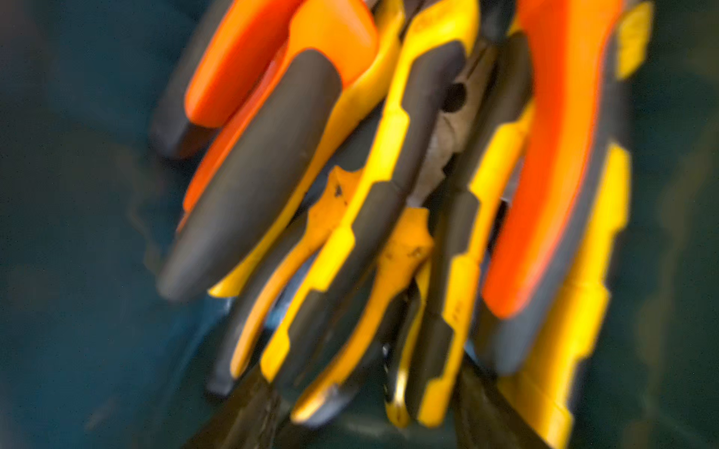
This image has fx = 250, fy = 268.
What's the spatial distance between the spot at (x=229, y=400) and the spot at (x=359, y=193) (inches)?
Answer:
2.4
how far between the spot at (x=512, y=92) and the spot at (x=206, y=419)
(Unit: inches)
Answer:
6.0
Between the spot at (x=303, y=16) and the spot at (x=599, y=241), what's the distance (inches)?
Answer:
3.7
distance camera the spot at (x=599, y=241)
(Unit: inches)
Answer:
2.5
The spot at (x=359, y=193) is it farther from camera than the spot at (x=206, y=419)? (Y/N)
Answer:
N
